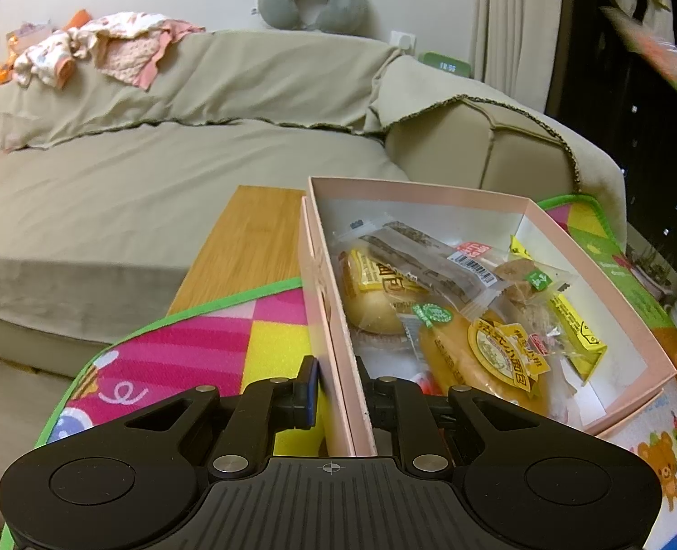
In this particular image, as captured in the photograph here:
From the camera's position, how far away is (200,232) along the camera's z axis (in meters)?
0.43

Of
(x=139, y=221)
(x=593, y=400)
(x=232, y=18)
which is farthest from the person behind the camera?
(x=232, y=18)

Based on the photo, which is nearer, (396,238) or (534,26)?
(396,238)

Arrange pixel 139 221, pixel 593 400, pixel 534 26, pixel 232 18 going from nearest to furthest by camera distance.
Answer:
1. pixel 593 400
2. pixel 139 221
3. pixel 534 26
4. pixel 232 18

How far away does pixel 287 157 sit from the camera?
24.85 inches

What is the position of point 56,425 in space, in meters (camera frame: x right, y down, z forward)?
(-0.152, 0.080, 0.122)

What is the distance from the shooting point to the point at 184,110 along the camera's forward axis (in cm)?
80.5

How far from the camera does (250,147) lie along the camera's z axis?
25.75 inches

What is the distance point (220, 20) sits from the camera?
2.580 ft

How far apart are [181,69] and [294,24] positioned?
0.36 metres

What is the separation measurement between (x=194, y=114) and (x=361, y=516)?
1.00m

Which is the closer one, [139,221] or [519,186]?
[519,186]

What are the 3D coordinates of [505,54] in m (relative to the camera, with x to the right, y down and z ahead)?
(0.417, -0.550, 0.634)

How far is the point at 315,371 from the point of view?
127 mm

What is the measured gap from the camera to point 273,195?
1.189 ft

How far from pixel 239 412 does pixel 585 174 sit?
475mm

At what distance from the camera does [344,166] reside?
64.0cm

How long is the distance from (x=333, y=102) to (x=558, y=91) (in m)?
0.59

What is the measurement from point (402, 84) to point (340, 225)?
21.79 inches

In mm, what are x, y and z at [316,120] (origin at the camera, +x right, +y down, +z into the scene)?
(-58, -421, 857)

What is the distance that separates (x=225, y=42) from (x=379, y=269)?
89.0 cm

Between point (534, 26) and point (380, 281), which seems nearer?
point (380, 281)

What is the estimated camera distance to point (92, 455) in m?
0.05
